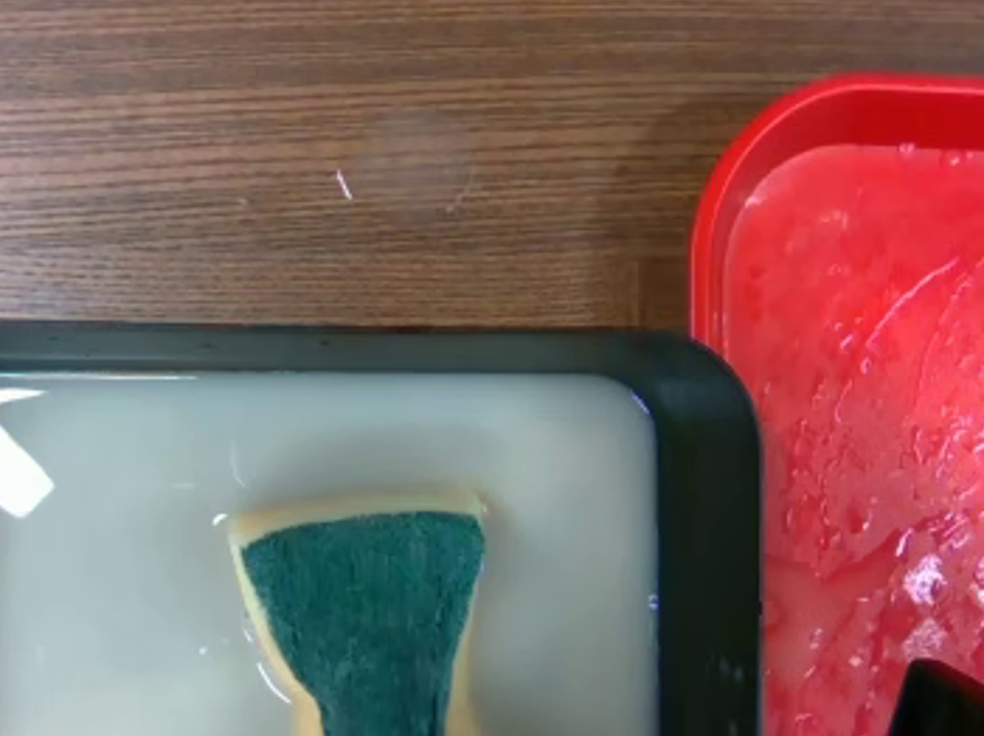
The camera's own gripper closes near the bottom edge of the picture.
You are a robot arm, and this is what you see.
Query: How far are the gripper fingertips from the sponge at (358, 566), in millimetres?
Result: 90 mm away.
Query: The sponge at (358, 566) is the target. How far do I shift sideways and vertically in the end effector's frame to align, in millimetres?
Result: You'd move 15 mm to the left and 41 mm down.
